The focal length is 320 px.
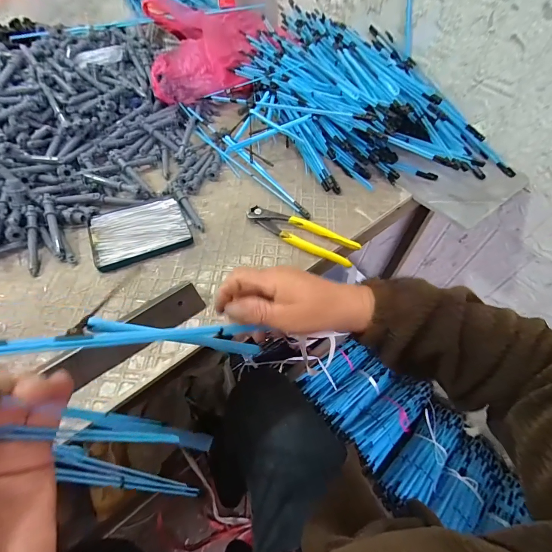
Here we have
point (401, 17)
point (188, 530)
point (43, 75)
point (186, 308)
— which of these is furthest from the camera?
point (188, 530)

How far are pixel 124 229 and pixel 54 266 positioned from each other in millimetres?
99

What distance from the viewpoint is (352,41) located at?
22.91 inches

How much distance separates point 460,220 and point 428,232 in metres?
0.305

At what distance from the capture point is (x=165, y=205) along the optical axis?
474 mm

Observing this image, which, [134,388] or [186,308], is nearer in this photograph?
[134,388]

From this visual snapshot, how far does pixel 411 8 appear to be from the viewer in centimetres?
56.7

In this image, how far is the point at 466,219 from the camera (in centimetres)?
48.9

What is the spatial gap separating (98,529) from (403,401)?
93.7 cm

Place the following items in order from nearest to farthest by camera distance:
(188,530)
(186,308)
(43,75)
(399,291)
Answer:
(399,291) < (186,308) < (43,75) < (188,530)

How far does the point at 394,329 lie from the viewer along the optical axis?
262 mm

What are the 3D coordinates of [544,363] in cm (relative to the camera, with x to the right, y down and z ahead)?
(21.5, 7.0, 25.5)

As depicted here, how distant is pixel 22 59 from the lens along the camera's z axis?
20.67 inches

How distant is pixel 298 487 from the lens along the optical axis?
43.7 cm

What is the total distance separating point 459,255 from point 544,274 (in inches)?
6.50

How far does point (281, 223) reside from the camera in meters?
0.468

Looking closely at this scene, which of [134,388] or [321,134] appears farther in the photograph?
[321,134]

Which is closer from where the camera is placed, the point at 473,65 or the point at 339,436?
the point at 473,65

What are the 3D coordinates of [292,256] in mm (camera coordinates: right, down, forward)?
(22, -27, 436)

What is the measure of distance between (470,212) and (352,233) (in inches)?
7.74

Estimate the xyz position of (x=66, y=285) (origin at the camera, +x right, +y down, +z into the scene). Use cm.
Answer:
(-26.3, 1.2, 40.0)

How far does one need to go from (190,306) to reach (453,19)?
25.02 inches

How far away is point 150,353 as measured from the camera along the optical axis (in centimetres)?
35.3
